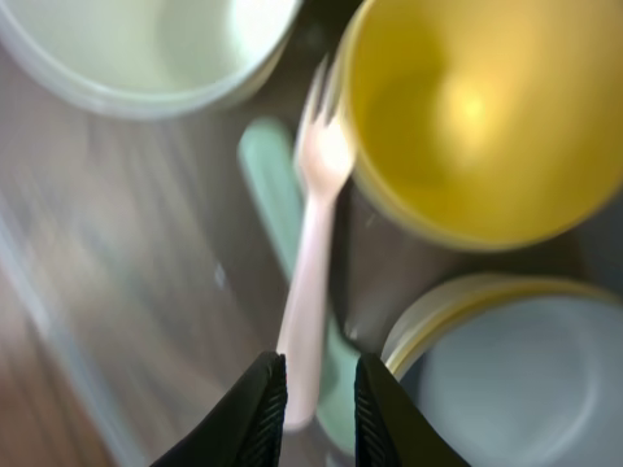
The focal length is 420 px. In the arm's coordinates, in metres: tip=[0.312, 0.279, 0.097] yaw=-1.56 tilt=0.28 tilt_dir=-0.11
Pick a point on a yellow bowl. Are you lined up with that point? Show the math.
Yellow bowl: at (456, 109)
Going straight down, the gripper lands at: (308, 273)
Error right in the image ≈ 0.062 m
Error up in the image ≈ 0.072 m
Image right, in the arm's axes = (cos(yaw), sin(yaw)) = (cos(-1.56), sin(-1.56)) = (0.011, -1.000)
Image up, in the arm's axes = (-sin(yaw), cos(yaw)) = (1.000, 0.011)
Move = error right · image right + error up · image up = 0.062 · (0.011, -1.000) + 0.072 · (1.000, 0.011) = (0.073, -0.061) m
Goal = tip + move = (0.312, 0.279) + (0.073, -0.061) = (0.385, 0.218) m
Length of the move = √(0.073² + (-0.061)²) = 0.095 m
Lined up (within 0.02 m)? 0.095 ≥ 0.02, so no
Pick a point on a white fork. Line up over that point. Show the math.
White fork: at (323, 151)
Going straight down, the gripper lands at: (308, 273)
Error right in the image ≈ 0.007 m
Error up in the image ≈ 0.056 m
Image right, in the arm's axes = (cos(yaw), sin(yaw)) = (cos(-1.56), sin(-1.56)) = (0.011, -1.000)
Image up, in the arm's axes = (-sin(yaw), cos(yaw)) = (1.000, 0.011)
Move = error right · image right + error up · image up = 0.007 · (0.011, -1.000) + 0.056 · (1.000, 0.011) = (0.056, -0.006) m
Goal = tip + move = (0.312, 0.279) + (0.056, -0.006) = (0.368, 0.273) m
Length of the move = √(0.056² + (-0.006)²) = 0.056 m
Lined up before moving (within 0.02 m)? 0.056 ≥ 0.02, so no
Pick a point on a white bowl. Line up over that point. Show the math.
White bowl: at (179, 53)
Going straight down, the gripper lands at: (308, 273)
Error right in the image ≈ -0.054 m
Error up in the image ≈ 0.097 m
Image right, in the arm's axes = (cos(yaw), sin(yaw)) = (cos(-1.56), sin(-1.56)) = (0.011, -1.000)
Image up, in the arm's axes = (-sin(yaw), cos(yaw)) = (1.000, 0.011)
Move = error right · image right + error up · image up = -0.054 · (0.011, -1.000) + 0.097 · (1.000, 0.011) = (0.096, 0.055) m
Goal = tip + move = (0.312, 0.279) + (0.096, 0.055) = (0.408, 0.334) m
Length of the move = √(0.096² + 0.055²) = 0.111 m
Lined up before moving (within 0.02 m)? 0.111 ≥ 0.02, so no
